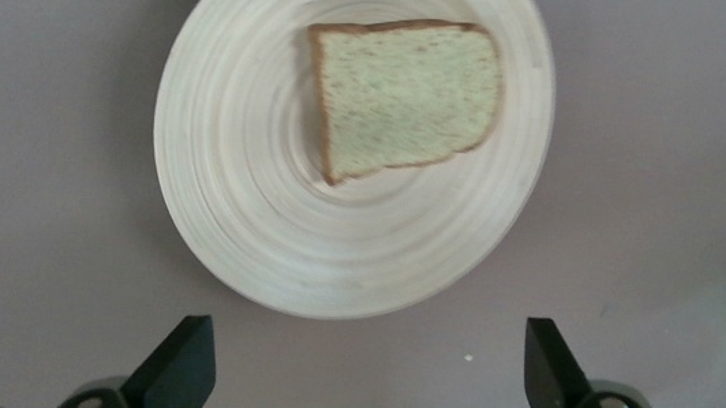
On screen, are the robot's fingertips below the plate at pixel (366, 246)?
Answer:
yep
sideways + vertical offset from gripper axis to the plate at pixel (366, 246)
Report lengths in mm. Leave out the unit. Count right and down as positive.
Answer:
[-20, 42]
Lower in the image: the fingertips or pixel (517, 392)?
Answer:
pixel (517, 392)
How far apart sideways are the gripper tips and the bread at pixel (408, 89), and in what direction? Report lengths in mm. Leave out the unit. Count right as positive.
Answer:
14
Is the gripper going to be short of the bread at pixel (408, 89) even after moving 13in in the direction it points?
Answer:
nope
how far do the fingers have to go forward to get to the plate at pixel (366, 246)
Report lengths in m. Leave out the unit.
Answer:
0.272
